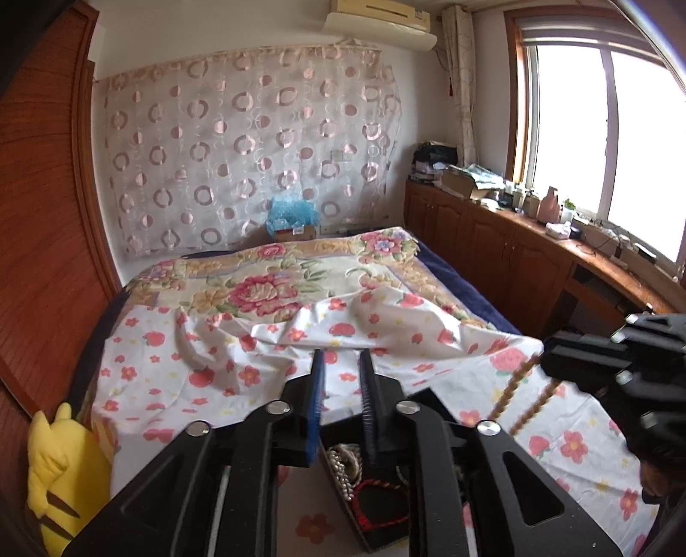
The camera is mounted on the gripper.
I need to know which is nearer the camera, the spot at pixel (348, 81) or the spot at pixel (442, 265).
the spot at pixel (442, 265)
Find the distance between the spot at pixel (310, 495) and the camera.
Around 7.9 in.
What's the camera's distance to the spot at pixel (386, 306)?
Its depth is about 32.3 in.
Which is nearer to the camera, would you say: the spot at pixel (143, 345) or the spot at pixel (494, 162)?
The spot at pixel (143, 345) is closer to the camera.
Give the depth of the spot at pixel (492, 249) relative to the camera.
It's 54.6 in away.
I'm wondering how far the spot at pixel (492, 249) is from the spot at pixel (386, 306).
Looks like 39.1 in.
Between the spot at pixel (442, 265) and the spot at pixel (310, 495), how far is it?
Roughly 45.6 in in a straight line.
